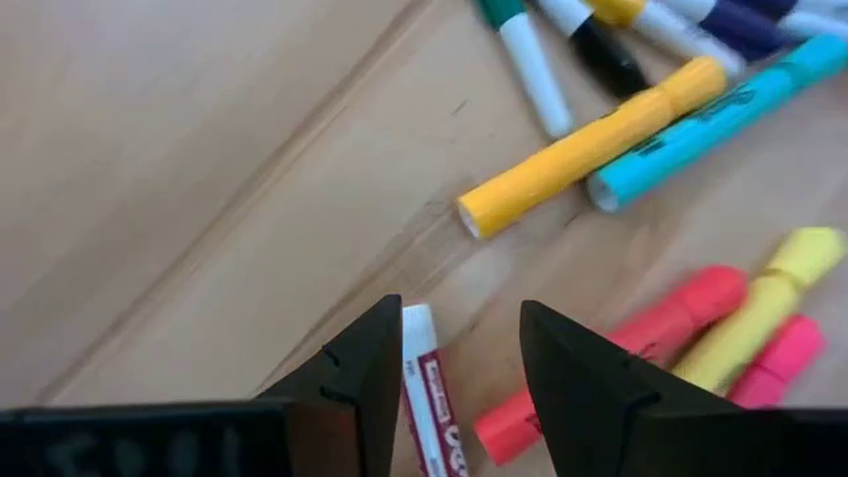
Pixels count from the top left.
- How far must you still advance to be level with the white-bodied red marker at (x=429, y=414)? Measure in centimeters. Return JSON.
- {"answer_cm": 2}
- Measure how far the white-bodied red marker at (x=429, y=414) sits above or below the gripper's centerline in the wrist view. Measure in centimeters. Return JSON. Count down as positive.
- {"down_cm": 5}
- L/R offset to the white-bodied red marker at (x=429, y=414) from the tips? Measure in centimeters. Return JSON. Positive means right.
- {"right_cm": -1}
